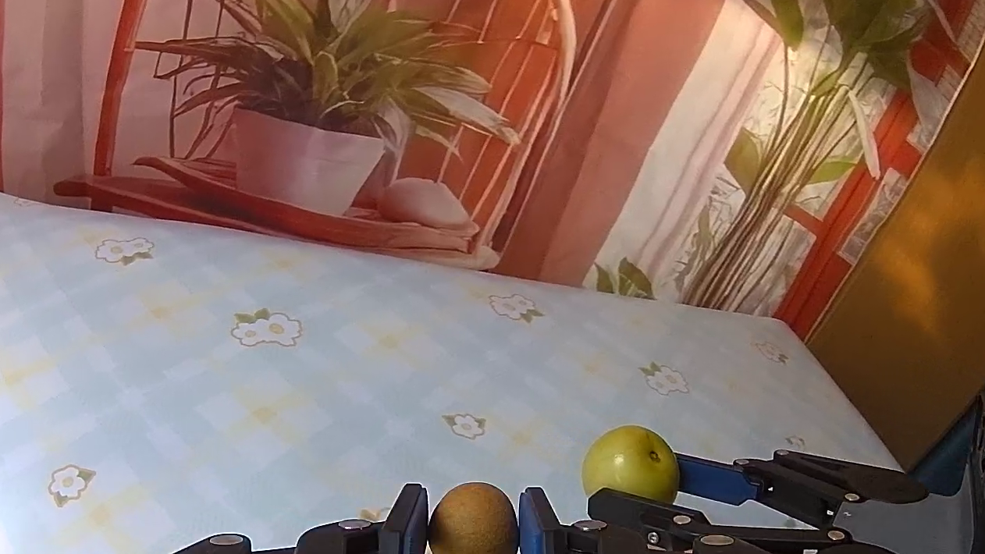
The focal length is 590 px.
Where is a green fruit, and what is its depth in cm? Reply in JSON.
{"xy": [626, 466], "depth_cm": 25.3}
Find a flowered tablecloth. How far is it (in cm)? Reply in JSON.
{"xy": [169, 364], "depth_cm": 30.9}
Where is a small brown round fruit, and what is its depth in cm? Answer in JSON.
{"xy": [474, 541], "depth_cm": 13.3}
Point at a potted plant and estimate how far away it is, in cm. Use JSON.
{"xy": [325, 91], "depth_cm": 45.5}
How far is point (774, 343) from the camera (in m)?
0.591
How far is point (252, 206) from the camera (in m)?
0.515
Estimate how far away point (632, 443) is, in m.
0.257
